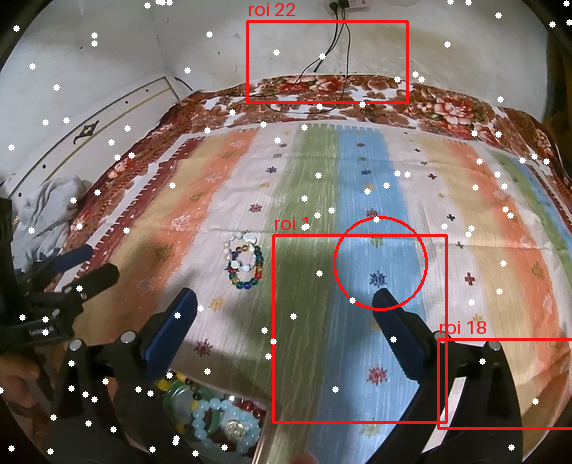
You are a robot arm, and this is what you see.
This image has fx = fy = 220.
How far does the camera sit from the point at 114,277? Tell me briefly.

Approximately 13.1 cm.

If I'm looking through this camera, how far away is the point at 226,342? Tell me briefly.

Maybe 22.0 cm.

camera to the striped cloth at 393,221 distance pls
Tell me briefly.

The camera is 30.8 cm from the striped cloth at 393,221.

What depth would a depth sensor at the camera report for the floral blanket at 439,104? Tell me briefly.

Looks like 57.4 cm.

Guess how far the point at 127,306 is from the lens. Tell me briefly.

Maybe 25.2 cm.

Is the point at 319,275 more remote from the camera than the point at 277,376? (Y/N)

Y

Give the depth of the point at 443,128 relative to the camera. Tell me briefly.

The depth is 53.8 cm.

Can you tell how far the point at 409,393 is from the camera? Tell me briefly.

About 14.9 cm from the camera.

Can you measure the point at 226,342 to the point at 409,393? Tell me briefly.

Best guess: 20.9 cm.

